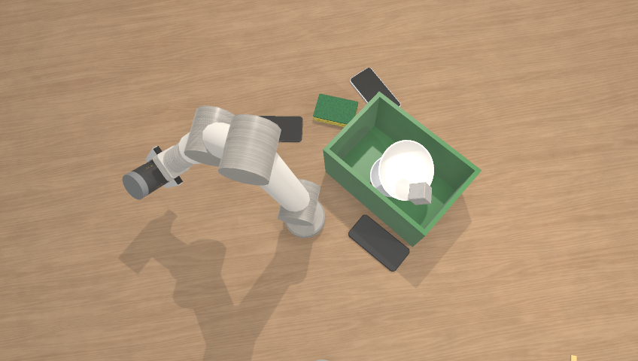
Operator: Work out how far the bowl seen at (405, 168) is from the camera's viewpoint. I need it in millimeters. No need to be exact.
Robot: About 1006 mm.
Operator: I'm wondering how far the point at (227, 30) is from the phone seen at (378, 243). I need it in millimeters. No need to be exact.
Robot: About 784 mm.
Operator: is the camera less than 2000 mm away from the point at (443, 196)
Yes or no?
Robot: Yes.
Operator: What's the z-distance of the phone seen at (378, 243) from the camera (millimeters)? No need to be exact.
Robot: About 1072 mm.
